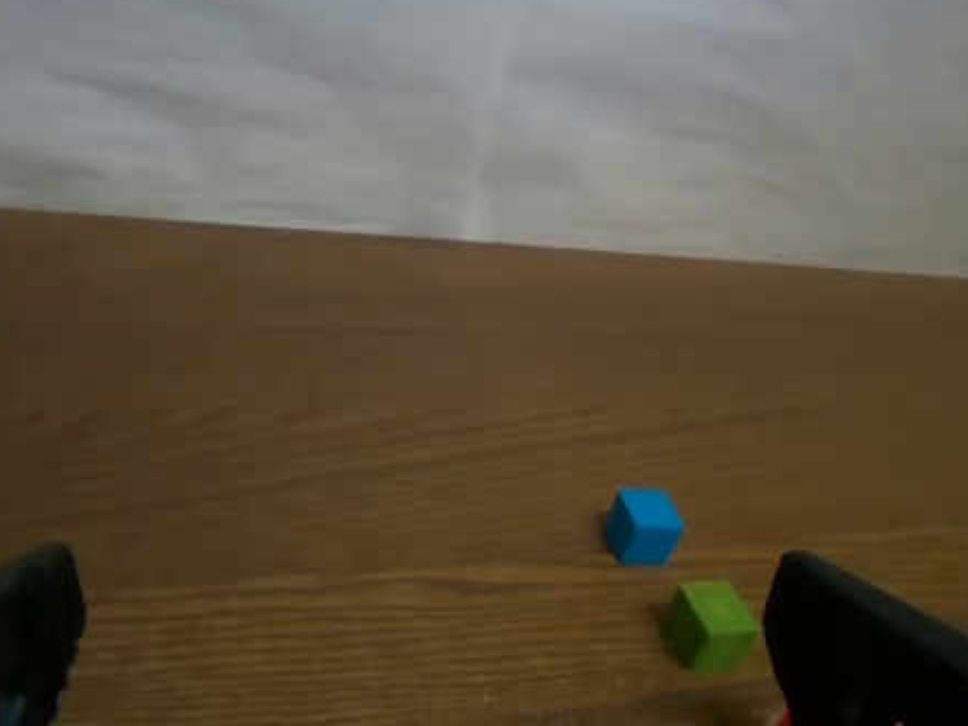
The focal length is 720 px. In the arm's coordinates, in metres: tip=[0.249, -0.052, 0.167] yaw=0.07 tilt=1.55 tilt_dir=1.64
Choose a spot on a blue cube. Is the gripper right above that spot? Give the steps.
Blue cube: at (643, 529)
Where the gripper would land: below the picture
Gap right in the picture ≈ 0.126 m
Gap up in the picture ≈ 0.198 m
Picture right, in the arm's axes = (cos(yaw), sin(yaw)) = (cos(0.07), sin(0.07)) = (0.998, 0.070)
Picture up, in the arm's axes = (-sin(yaw), cos(yaw)) = (-0.070, 0.998)
Move = gap right × picture right + gap up × picture up = 0.126 × (0.998, 0.070) + 0.198 × (-0.070, 0.998) = (0.112, 0.206) m
Target = tip + move = (0.249, -0.052) + (0.112, 0.206) = (0.361, 0.154) m
Distance to move = √(0.112² + 0.206²) = 0.234 m
Lined up (within 0.02 m)? 0.234 ≥ 0.02, so no
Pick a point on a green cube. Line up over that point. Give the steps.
Green cube: at (711, 628)
Where the gripper would land: below the picture
Gap right in the picture ≈ 0.143 m
Gap up in the picture ≈ 0.142 m
Picture right, in the arm's axes = (cos(yaw), sin(yaw)) = (cos(0.07), sin(0.07)) = (0.998, 0.070)
Picture up, in the arm's axes = (-sin(yaw), cos(yaw)) = (-0.070, 0.998)
Move = gap right × picture right + gap up × picture up = 0.143 × (0.998, 0.070) + 0.142 × (-0.070, 0.998) = (0.133, 0.152) m
Target = tip + move = (0.249, -0.052) + (0.133, 0.152) = (0.382, 0.100) m
Distance to move = √(0.133² + 0.152²) = 0.202 m
Already lined up (within 0.02 m)? 0.202 ≥ 0.02, so no
